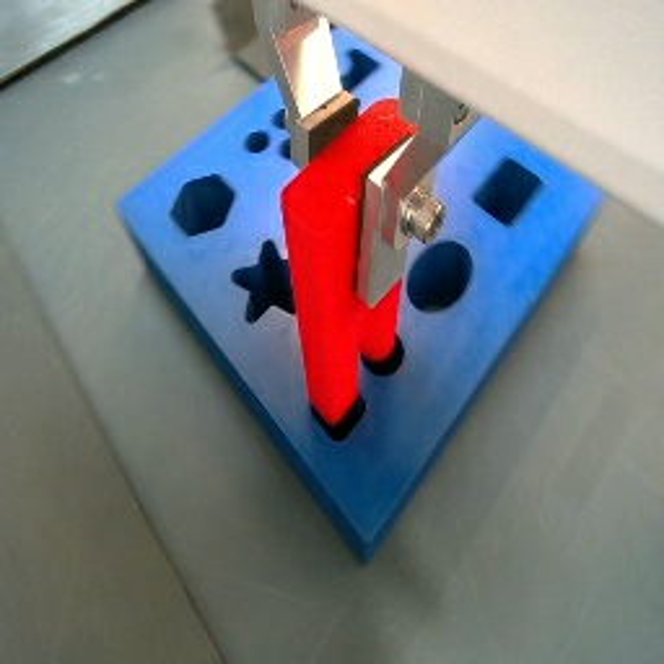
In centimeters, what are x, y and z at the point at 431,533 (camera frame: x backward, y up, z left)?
(-22.2, -8.1, -5.9)

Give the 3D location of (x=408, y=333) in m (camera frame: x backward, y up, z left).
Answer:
(-0.217, 0.001, -0.045)

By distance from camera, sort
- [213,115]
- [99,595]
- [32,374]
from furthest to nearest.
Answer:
[213,115]
[32,374]
[99,595]

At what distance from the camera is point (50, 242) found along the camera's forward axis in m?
0.324

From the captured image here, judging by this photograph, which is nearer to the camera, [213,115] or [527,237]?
[527,237]

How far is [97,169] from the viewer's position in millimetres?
357

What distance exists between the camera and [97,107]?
1.294 feet

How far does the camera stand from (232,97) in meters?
0.389

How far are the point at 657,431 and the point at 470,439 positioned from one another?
0.110m

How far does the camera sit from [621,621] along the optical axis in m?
0.201

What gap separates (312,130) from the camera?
128mm

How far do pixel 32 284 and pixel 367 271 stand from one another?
297 mm

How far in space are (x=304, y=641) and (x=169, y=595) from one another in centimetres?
7.0

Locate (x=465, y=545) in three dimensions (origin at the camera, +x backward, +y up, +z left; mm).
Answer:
(-218, -86, -76)

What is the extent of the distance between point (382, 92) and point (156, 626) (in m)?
0.290

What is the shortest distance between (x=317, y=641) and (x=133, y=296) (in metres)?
0.215

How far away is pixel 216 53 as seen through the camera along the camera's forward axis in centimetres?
42.2

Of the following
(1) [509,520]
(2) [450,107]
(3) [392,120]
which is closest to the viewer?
(2) [450,107]

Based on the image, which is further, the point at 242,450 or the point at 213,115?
the point at 213,115

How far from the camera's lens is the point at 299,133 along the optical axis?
0.428ft

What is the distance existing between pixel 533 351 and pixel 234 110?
24.5 cm

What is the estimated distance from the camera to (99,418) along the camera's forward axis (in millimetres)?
259

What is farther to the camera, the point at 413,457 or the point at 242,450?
the point at 242,450
